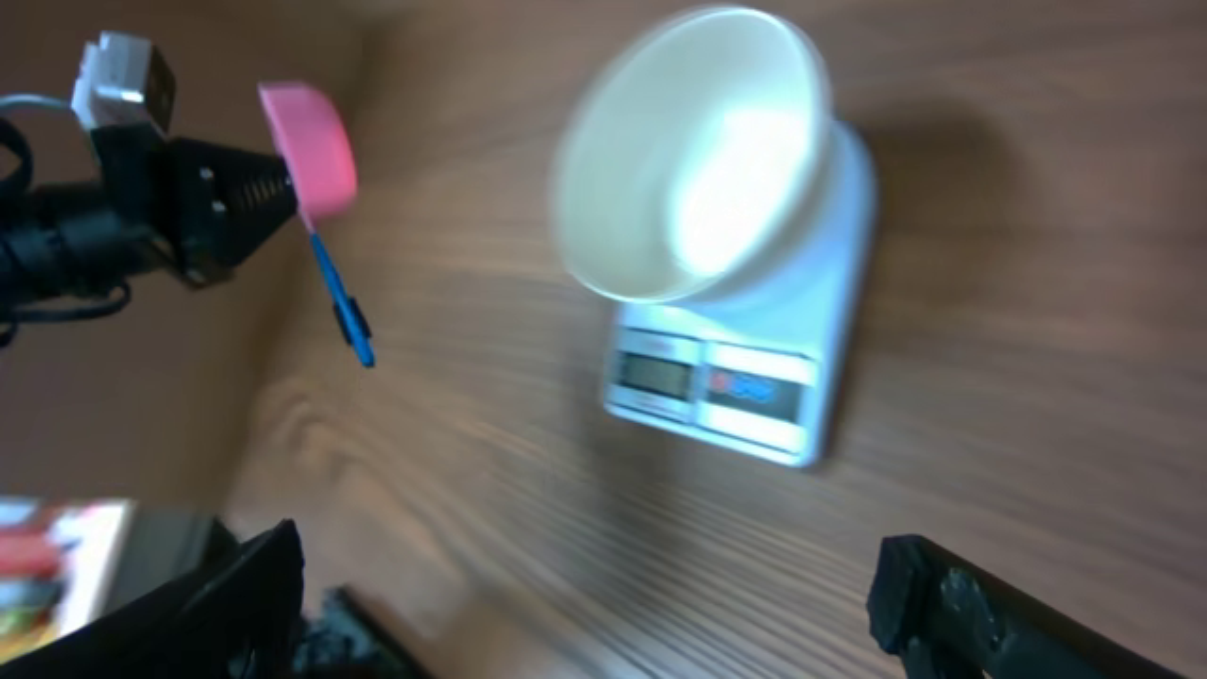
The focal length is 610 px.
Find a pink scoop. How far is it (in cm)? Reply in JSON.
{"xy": [321, 148], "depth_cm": 33.0}
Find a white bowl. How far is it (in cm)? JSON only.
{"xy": [698, 134], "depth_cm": 39.8}
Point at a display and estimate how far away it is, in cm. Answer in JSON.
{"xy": [655, 376], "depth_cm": 40.8}
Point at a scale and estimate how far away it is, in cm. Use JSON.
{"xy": [723, 368], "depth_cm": 37.3}
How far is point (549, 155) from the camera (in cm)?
56.9
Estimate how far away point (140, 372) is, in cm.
82.5
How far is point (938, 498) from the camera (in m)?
0.30
